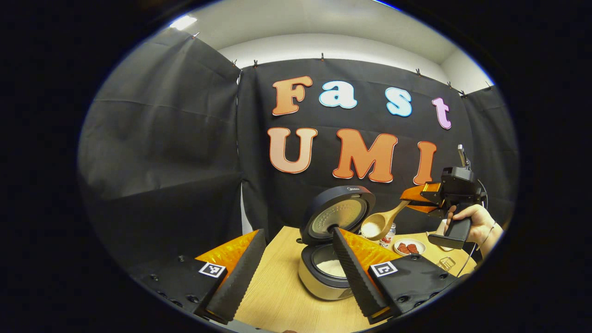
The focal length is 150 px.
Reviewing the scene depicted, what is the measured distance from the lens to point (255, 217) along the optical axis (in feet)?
3.432

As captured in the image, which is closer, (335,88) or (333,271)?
(333,271)

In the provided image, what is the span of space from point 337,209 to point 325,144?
51.8cm

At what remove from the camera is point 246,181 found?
3.302 feet

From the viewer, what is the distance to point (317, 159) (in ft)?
2.729

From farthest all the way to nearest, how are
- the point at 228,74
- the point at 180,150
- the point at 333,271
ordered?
the point at 228,74
the point at 180,150
the point at 333,271

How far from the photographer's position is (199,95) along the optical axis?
598 millimetres

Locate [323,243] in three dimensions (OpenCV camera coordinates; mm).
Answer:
(92, 282, 421)

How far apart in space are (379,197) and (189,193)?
103.2cm

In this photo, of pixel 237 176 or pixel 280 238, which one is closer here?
pixel 280 238

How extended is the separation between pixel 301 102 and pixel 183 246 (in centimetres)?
115.3

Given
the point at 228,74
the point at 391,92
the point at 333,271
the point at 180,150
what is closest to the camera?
the point at 333,271

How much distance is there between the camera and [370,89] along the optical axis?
2.348ft

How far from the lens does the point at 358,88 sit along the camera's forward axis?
2.415ft

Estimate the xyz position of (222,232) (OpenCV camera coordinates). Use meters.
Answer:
(-0.483, 0.479, 0.795)

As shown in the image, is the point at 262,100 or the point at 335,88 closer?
the point at 335,88

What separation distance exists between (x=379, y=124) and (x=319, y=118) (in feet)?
1.175

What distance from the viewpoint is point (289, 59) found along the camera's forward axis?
2.731ft

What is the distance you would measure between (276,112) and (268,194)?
25.12 inches

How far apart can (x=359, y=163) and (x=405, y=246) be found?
60.4 cm

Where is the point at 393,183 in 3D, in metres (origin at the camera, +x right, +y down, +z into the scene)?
(0.573, 0.103, 0.731)

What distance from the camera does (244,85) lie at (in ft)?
3.013

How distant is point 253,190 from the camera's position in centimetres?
102.0
